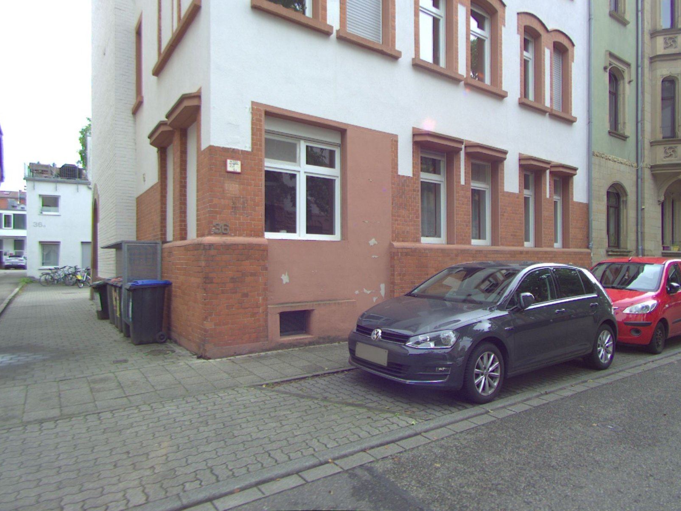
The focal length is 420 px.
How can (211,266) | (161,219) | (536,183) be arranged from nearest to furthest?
(211,266) → (161,219) → (536,183)

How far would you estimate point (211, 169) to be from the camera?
20.0ft

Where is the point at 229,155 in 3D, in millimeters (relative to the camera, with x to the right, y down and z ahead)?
(-1678, -1443, 6249)

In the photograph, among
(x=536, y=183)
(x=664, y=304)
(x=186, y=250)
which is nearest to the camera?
(x=186, y=250)

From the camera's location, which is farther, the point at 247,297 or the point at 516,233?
the point at 516,233

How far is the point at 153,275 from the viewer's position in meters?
7.44

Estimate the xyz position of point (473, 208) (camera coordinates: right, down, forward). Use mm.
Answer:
(3349, -1136, 10747)

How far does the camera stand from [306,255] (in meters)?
7.07

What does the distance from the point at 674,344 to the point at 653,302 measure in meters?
0.95

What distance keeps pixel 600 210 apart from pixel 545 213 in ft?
10.8

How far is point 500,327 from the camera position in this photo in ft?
15.2

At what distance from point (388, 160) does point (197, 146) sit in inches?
144

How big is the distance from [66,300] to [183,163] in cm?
857

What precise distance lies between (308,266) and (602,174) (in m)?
11.2

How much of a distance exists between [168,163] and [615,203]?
14.3m

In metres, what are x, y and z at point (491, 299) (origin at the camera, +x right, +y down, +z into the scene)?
(1.71, 0.48, 4.84)

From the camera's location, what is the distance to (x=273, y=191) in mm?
12259

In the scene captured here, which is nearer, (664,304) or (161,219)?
(664,304)

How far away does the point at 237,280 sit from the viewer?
20.3 feet

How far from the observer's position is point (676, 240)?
16859mm

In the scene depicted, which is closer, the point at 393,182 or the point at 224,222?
the point at 224,222

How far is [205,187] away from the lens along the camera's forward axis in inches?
237

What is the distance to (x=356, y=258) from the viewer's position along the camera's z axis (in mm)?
7705
